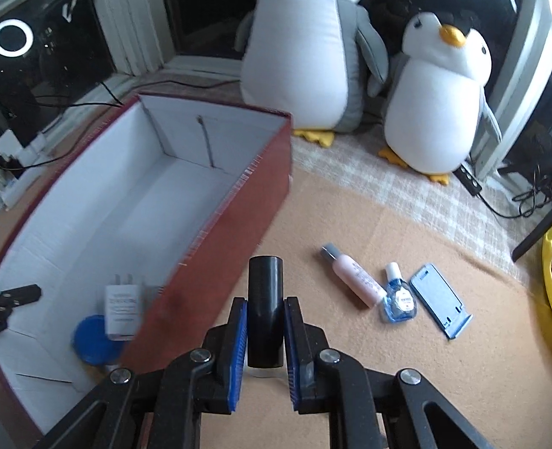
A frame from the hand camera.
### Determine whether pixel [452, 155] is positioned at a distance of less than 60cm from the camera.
Yes

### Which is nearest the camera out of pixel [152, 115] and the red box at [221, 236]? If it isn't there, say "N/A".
red box at [221, 236]

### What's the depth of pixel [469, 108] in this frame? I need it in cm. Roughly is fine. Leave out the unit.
22

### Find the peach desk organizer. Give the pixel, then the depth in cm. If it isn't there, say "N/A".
N/A

